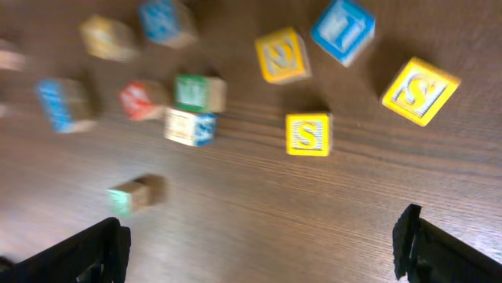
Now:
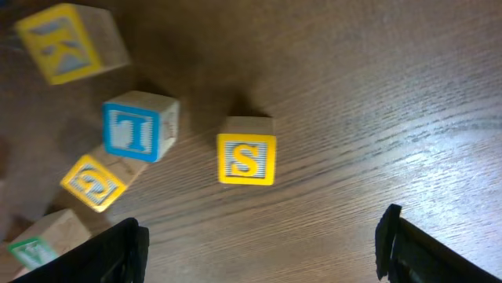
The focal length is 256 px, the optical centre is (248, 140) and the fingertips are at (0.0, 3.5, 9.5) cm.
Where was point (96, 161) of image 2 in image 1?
[295, 41]
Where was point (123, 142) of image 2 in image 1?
[330, 35]
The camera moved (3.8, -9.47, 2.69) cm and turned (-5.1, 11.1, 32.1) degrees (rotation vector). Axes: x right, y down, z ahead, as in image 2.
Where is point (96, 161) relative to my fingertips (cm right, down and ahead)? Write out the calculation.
Match in image 1: (295, 41)
Lens distortion: small
Corrected for the turn = (295, 41) rotated by (5.1, -11.1, -32.1) degrees = (180, 18)
Parallax in y = 18 - 161 = -143 px
Pixels from centre = 18 - 140 = -122 px
Depth = (focal length * move down - pixels from centre * move ahead) / parallax = (256 * (-9.47) - (-122) * 2.69) / (-143) = (-2424.32 - (-328.18)) / (-143) = -2096.14 / (-143) = 14.7 cm
Right of the camera = (x - centre x) * depth / focal length = (96 - 248) * 14.7 / 256 = -8.7 cm
Down from the camera = (y - centre y) * depth / focal length = (161 - 140) * 14.7 / 256 = 1.2 cm
Offset = (right, down, depth) - fingertips = (-8.7, 1.2, 14.7) - (0.0, 3.5, 9.5) = (-8.7, -2.3, 5.2) cm
Between the fingers? no
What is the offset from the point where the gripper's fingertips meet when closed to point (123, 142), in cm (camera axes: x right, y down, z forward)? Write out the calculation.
Match in image 1: (330, 35)
Lens distortion: small
Corrected for the turn = (330, 35) rotated by (5.1, -11.1, -32.1) degrees = (208, -4)
Parallax in y = -4 - 142 = -146 px
Pixels from centre = -4 - 140 = -144 px
Depth = (focal length * move down - pixels from centre * move ahead) / parallax = (256 * (-9.47) - (-144) * 2.69) / (-146) = (-2424.32 - (-387.36)) / (-146) = -2036.96 / (-146) = 14.0 cm
Right of the camera = (x - centre x) * depth / focal length = (123 - 248) * 14.0 / 256 = -6.8 cm
Down from the camera = (y - centre y) * depth / focal length = (142 - 140) * 14.0 / 256 = 0.1 cm
Offset = (right, down, depth) - fingertips = (-6.8, 0.1, 14.0) - (0.0, 3.5, 9.5) = (-6.8, -3.4, 4.5) cm
Between the fingers? no
